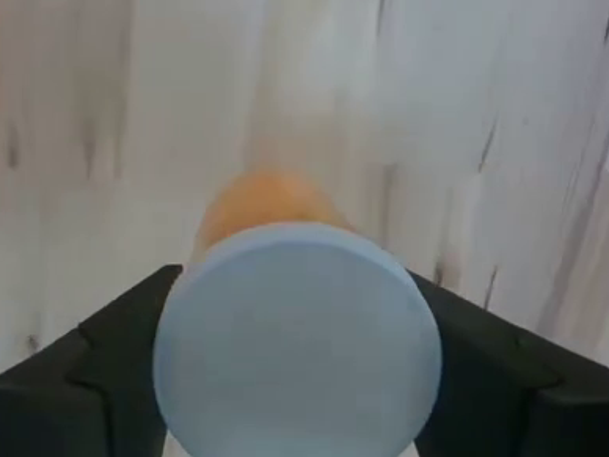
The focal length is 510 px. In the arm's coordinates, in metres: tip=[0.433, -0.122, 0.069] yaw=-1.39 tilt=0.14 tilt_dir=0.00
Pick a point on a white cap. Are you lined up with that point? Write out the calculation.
White cap: at (299, 341)
Where the gripper would land: (280, 282)
Error right in the picture ≈ -0.001 m
Error up in the picture ≈ 0.005 m, after correcting for the viewing angle (in raw pixels, the point is below the landing spot)
Picture right, in the arm's axes = (cos(yaw), sin(yaw)) = (cos(-1.39), sin(-1.39)) = (0.180, -0.984)
Picture up, in the arm's axes = (-sin(yaw), cos(yaw)) = (0.984, 0.180)
Move = error right · picture right + error up · picture up = -0.001 · (0.180, -0.984) + 0.005 · (0.984, 0.180) = (0.005, 0.002) m
New position = tip + move = (0.433, -0.122) + (0.005, 0.002) = (0.438, -0.120) m
Length of the move = √(0.005² + 0.002²) = 0.005 m
Lined up (within 0.02 m)? 0.005 < 0.02, so yes
